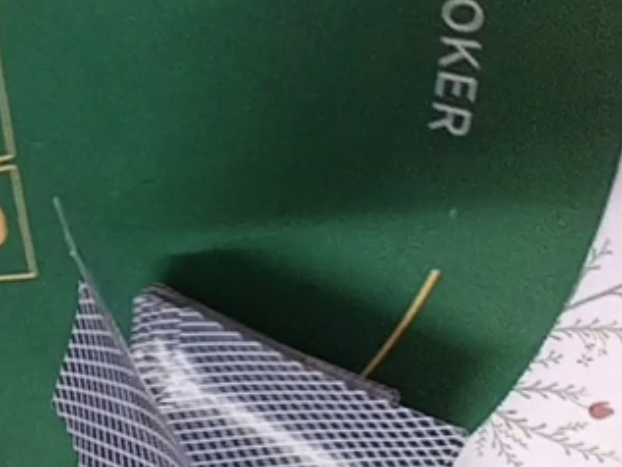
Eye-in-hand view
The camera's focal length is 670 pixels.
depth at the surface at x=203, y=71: 197 millimeters.
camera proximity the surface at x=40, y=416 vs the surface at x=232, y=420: The surface at x=232, y=420.
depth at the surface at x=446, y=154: 180 millimeters.
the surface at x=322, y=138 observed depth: 190 millimeters.
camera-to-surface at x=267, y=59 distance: 190 millimeters.
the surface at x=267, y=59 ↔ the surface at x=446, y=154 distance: 58 millimeters.
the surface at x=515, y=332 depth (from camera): 183 millimeters.
